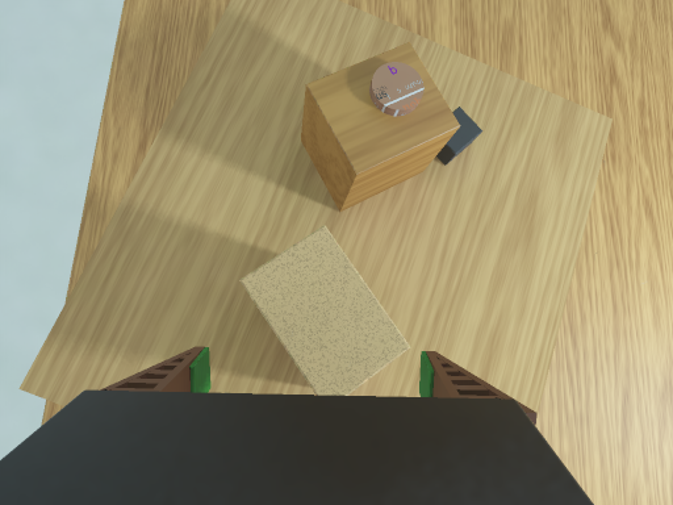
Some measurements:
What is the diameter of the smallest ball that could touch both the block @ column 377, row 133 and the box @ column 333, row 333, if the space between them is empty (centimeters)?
4

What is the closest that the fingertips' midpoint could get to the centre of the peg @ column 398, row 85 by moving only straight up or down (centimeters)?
15

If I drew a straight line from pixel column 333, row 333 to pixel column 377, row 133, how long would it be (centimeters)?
11

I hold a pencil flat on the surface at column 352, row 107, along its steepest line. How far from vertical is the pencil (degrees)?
90

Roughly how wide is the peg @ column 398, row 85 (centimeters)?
3

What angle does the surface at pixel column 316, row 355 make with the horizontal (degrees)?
0

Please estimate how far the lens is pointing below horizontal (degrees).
76

